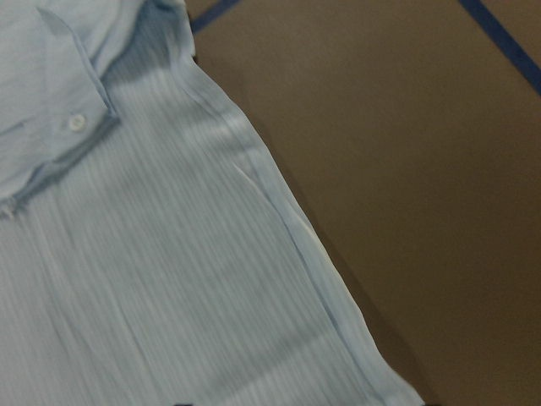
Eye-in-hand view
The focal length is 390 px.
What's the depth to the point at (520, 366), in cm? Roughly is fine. Approximately 20 cm
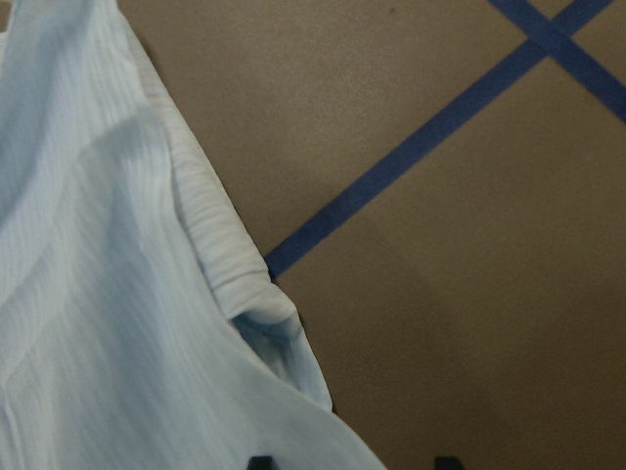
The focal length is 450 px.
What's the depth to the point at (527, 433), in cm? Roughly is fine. Approximately 15 cm
